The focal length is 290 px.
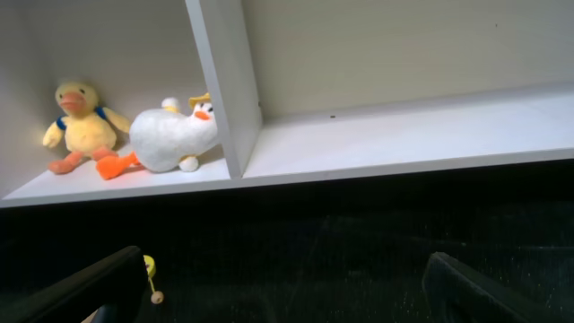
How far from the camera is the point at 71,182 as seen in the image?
0.374m

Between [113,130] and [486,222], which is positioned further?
[113,130]

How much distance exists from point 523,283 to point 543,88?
12.02 inches

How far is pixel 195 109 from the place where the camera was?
13.62 inches

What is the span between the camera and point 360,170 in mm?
301

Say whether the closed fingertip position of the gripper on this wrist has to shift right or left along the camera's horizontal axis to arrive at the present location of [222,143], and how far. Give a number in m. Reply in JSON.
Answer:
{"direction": "left", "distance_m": 0.065}

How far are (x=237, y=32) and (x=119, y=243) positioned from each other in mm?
319

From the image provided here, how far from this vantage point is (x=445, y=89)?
16.95 inches

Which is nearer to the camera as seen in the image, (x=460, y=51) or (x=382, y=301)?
(x=382, y=301)

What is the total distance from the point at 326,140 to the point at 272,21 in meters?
0.186

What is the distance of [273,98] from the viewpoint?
1.494 feet

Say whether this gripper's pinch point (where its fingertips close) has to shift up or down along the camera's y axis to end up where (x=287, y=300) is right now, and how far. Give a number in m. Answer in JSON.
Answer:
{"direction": "down", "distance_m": 0.100}

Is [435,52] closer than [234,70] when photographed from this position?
No

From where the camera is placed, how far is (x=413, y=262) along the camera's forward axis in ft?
0.973

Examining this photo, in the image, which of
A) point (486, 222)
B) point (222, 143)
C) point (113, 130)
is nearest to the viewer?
point (222, 143)

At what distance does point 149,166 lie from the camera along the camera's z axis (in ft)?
1.161

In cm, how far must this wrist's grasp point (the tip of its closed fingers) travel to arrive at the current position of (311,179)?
21.2

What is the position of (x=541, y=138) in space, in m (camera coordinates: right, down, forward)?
(0.263, -0.026, 0.300)

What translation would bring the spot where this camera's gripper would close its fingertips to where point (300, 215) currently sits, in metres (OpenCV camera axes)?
(0.020, 0.038, 0.291)

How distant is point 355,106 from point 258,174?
217mm

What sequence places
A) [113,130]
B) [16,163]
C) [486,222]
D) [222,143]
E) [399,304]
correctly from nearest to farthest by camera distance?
[399,304], [222,143], [486,222], [16,163], [113,130]

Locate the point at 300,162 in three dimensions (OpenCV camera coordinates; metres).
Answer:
(0.016, -0.002, 0.326)

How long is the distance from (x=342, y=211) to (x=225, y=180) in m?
0.159

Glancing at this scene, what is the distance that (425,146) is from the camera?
1.045 ft

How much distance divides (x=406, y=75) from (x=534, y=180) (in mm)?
215

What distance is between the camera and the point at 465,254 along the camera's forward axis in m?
0.296

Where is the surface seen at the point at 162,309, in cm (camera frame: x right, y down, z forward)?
(-12.3, 14.6, 29.3)
